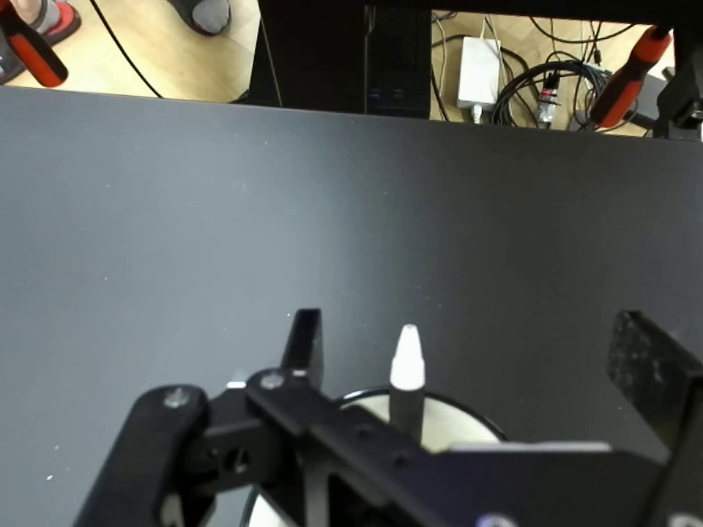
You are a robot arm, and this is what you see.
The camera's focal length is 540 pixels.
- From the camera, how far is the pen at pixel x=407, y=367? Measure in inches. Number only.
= 6.4
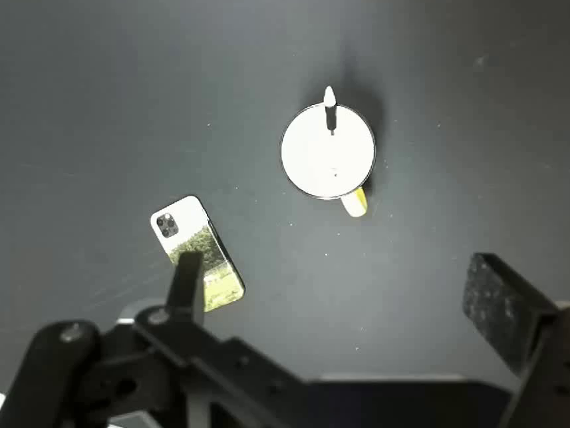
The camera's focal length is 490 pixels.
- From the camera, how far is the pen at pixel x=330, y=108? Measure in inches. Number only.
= 18.4
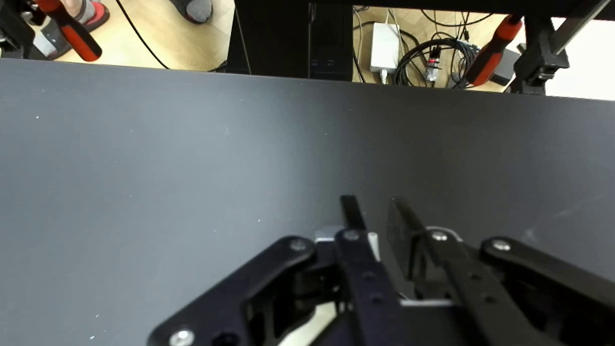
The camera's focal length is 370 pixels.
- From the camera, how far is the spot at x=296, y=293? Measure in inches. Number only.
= 4.6
